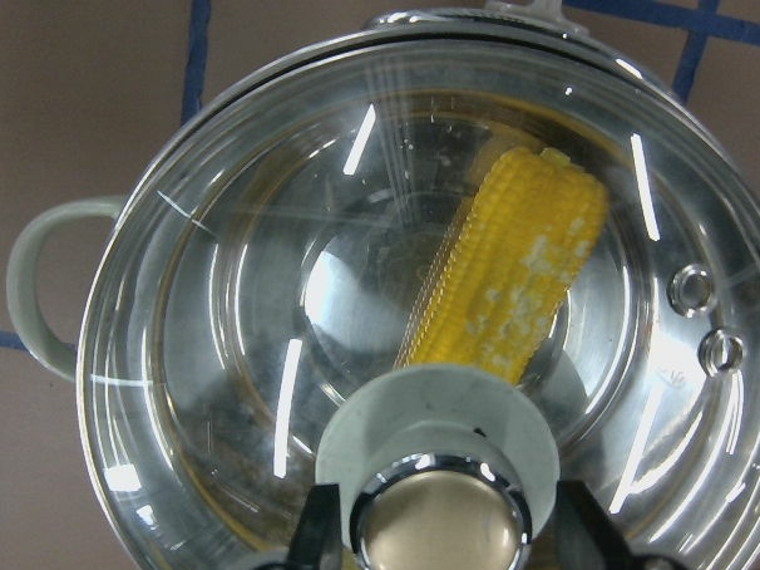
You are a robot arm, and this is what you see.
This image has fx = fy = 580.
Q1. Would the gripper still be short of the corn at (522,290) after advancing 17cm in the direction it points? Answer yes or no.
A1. No.

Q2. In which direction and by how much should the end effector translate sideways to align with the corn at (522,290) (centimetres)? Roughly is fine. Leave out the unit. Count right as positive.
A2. 3

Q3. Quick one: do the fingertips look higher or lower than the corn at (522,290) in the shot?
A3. Lower.

